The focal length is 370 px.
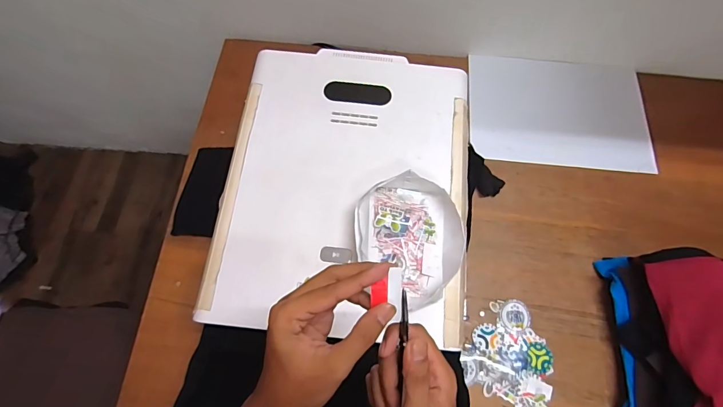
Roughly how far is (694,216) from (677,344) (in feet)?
1.236

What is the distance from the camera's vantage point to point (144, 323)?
0.688 m

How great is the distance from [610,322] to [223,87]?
945mm

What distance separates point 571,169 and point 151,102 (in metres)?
1.740

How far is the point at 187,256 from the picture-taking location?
2.425 ft

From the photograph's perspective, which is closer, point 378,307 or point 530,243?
point 378,307

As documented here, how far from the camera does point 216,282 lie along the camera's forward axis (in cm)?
57.0

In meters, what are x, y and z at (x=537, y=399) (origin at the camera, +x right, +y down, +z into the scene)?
(0.314, 0.349, 0.662)

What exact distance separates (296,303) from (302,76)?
0.518 m

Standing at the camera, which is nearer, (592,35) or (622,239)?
(622,239)

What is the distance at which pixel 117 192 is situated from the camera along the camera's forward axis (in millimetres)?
1666

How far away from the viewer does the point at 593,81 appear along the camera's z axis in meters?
0.928

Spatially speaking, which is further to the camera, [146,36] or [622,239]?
[146,36]

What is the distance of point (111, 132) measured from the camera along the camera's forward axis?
1718 mm

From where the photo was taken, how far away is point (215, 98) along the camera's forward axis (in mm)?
858

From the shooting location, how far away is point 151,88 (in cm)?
169.2

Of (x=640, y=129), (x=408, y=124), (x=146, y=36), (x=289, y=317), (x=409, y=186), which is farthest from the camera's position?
(x=146, y=36)

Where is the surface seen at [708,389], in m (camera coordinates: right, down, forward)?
(0.494, 0.265, 0.529)

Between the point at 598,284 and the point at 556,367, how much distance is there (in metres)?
0.183

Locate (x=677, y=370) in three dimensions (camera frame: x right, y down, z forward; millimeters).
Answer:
(486, 256, 573)

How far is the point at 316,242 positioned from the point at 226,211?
0.156 m

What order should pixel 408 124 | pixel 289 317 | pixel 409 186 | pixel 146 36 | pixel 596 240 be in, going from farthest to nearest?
pixel 146 36 → pixel 596 240 → pixel 408 124 → pixel 409 186 → pixel 289 317

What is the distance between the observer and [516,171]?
817 mm
